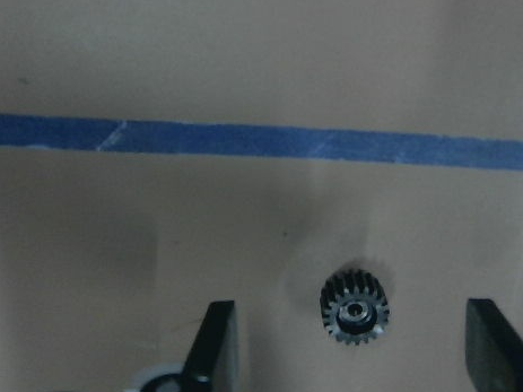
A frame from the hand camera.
Q: Depth to the bearing gear, please. Use centimetres.
A: It's 18.9 centimetres away.
Q: With the gripper opened to 1 centimetre, will the bearing gear fit between the fingers? Reply YES or NO.
A: NO
